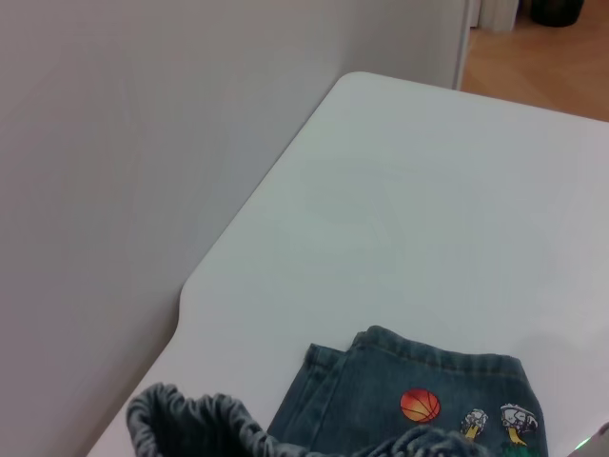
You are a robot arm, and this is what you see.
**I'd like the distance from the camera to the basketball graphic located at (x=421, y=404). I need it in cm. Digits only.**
43.1

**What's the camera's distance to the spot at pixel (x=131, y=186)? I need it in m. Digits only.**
0.422

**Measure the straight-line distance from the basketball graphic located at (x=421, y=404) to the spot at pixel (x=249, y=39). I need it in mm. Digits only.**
334

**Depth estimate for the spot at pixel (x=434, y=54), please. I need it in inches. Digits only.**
46.5

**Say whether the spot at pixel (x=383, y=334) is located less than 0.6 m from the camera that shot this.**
Yes

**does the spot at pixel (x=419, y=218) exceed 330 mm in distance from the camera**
Yes

